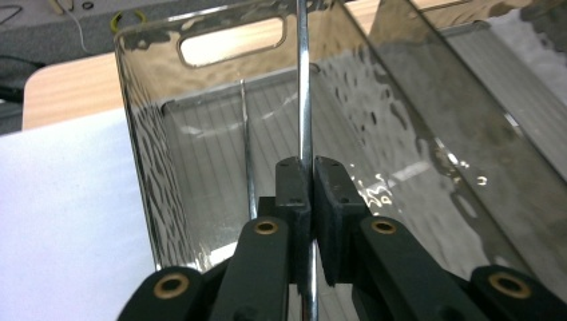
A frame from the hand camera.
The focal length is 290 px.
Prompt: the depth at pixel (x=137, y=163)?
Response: Approximately 14 cm.

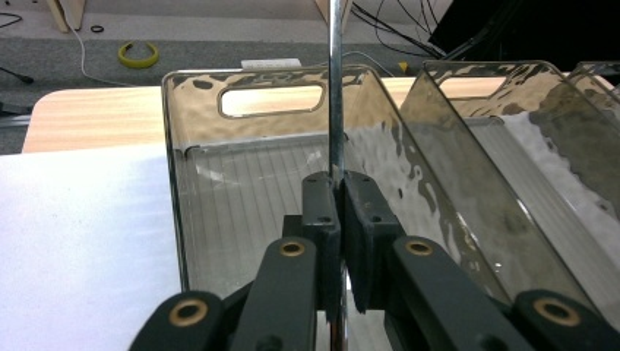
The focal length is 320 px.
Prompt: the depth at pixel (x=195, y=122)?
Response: Approximately 25 cm.

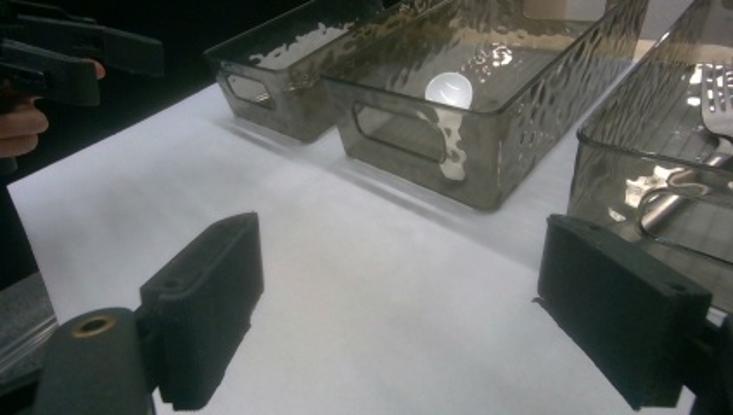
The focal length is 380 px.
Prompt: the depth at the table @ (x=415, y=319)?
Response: Approximately 21 cm.

